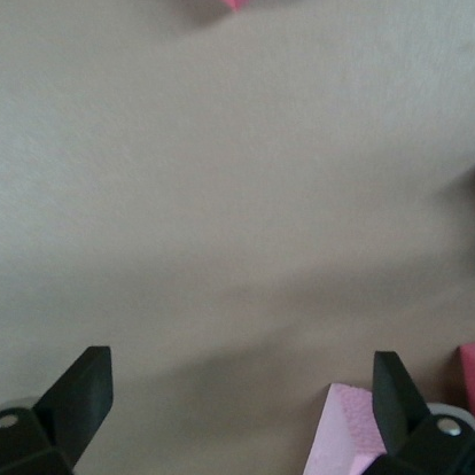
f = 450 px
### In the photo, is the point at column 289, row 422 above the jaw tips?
No.

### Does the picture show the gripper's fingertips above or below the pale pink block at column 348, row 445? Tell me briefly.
The gripper's fingertips appear above the pale pink block at column 348, row 445 in the picture.

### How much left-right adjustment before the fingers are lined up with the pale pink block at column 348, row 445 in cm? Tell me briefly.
About 4.4 cm to the right, I think.

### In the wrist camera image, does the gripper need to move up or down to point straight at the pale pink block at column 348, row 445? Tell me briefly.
The gripper should go down.

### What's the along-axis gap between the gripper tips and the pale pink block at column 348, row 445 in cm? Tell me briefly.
2.7 cm in the pointing direction.

